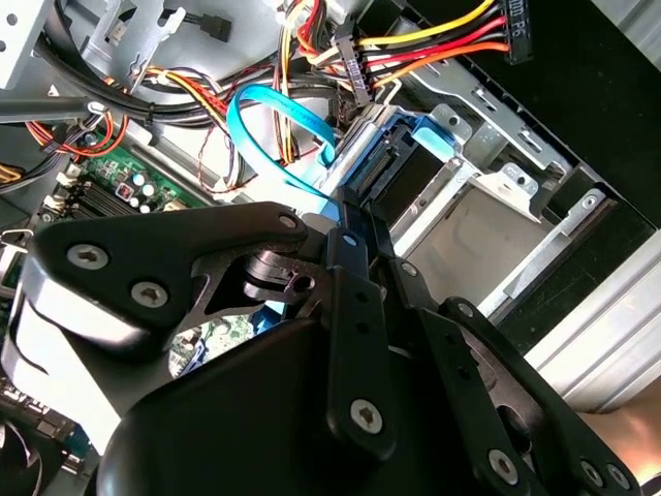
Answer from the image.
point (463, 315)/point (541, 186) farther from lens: point (541, 186)
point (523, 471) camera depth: 6.7cm
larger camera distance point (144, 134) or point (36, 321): point (144, 134)
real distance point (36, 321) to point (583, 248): 16.7cm
